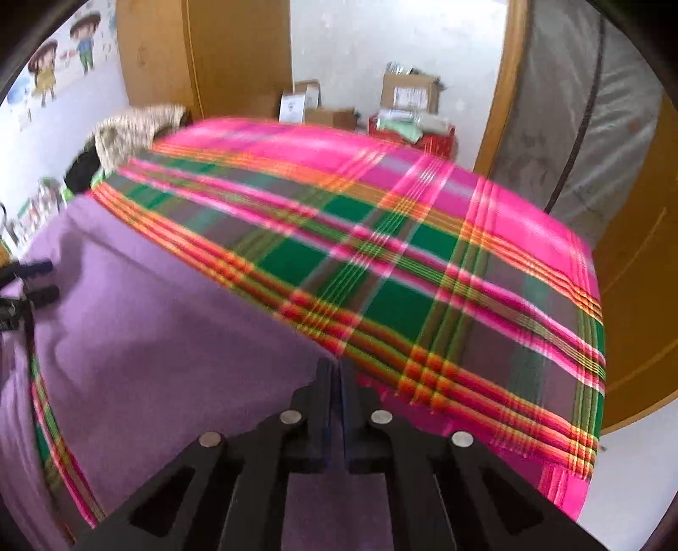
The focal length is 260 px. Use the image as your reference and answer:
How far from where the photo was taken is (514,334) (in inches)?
5.95

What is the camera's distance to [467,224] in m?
0.217

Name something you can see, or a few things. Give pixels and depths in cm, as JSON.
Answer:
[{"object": "pink-and-green plaid cover", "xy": [424, 276], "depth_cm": 17.9}, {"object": "purple fleece garment", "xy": [148, 339], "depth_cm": 13.4}]

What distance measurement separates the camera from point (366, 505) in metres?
0.092

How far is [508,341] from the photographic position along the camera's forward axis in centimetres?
14.8

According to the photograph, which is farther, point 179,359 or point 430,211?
point 430,211

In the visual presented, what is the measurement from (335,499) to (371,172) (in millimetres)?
288

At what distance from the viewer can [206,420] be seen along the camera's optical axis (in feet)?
0.367

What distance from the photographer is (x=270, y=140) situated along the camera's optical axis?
323 millimetres

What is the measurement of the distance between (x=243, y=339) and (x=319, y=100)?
51.26 inches

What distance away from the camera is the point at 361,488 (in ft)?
0.318

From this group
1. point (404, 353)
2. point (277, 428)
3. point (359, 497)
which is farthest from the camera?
point (404, 353)

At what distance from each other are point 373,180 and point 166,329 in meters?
0.235

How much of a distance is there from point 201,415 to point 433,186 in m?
0.291

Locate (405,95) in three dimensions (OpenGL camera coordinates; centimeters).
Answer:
(25.3, 74.0, -71.7)

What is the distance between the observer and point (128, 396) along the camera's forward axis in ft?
0.362

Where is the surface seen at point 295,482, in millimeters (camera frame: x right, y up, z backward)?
(-19, -86, -97)

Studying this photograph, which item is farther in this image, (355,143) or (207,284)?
(355,143)
